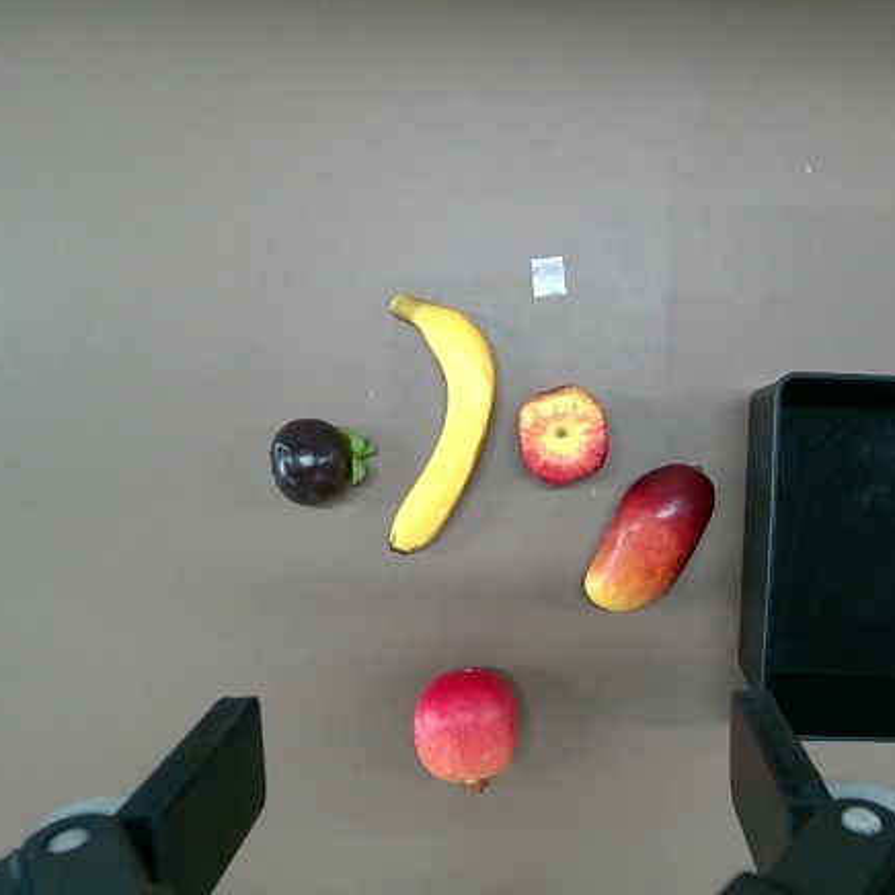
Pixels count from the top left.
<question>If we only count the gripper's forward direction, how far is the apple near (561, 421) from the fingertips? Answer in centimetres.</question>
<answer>The apple near (561, 421) is 39.0 cm ahead.</answer>
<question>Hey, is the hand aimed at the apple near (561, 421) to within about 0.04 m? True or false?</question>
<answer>true</answer>
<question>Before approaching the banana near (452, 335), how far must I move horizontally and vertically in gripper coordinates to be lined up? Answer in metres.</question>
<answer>It's 0.063 m left and 0.080 m up in the gripper's frame.</answer>
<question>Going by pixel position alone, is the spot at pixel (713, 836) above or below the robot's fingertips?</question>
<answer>The spot at pixel (713, 836) appears below the robot's fingertips in the picture.</answer>
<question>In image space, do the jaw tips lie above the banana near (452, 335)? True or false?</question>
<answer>False.</answer>
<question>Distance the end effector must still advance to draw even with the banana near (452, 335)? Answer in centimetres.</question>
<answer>Estimated 42.5 cm.</answer>
